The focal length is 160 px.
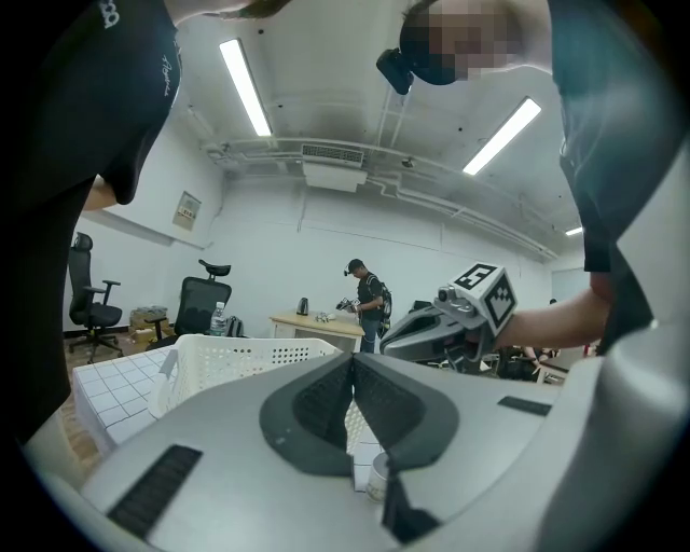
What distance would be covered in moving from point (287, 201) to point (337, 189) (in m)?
0.96

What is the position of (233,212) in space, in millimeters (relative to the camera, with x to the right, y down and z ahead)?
(-2211, -1226, 2676)

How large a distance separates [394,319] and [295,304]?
1.67 meters

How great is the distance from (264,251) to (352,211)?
169.3 centimetres

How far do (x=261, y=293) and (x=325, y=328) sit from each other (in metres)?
1.57

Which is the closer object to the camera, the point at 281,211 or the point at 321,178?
the point at 321,178

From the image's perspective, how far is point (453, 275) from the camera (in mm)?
2794

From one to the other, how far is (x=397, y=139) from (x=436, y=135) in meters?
0.61

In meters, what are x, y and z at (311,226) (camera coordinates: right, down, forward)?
(-0.627, -0.851, 2.726)

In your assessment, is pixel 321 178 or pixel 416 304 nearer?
pixel 321 178

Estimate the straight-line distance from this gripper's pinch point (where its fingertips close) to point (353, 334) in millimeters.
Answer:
1597

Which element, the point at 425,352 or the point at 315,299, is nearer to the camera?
the point at 425,352

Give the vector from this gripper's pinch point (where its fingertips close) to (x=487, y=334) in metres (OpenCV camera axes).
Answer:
(0.165, 0.020, 0.047)

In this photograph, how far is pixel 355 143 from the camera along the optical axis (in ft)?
5.81

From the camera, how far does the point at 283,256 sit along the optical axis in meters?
2.65

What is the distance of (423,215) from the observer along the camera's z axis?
2.87 metres

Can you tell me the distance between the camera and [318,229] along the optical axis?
273.0 centimetres

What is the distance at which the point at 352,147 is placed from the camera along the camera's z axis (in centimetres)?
213.0

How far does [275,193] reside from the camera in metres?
2.75

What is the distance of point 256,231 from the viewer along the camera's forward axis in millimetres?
2666

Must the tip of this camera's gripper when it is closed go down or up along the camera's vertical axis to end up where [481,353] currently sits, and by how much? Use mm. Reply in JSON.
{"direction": "down", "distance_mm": 45}

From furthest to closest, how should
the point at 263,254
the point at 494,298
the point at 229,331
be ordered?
the point at 263,254 > the point at 229,331 > the point at 494,298

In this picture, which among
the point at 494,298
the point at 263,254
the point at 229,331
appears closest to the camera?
the point at 494,298

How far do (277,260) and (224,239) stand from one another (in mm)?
1200

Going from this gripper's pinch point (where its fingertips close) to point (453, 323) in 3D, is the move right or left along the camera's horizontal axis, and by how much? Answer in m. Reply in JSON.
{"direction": "right", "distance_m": 0.130}

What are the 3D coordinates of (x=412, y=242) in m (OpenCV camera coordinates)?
(1.184, -0.614, 2.806)

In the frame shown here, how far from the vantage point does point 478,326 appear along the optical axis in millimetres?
156
